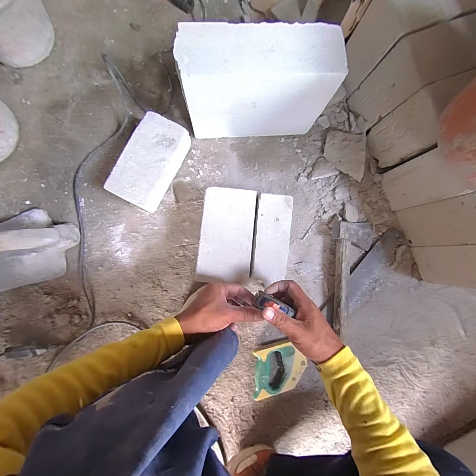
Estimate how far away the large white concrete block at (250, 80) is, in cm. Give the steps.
Edges: (177, 71), (348, 71)
Actual size ≈ 36.6 cm
Apparent size = 348 − 177 = 171 px
Focal length ≈ 230 px
Depth = focal length × actual size ÷ apparent size = 230 × 36.6 ÷ 171 = 49.2 cm
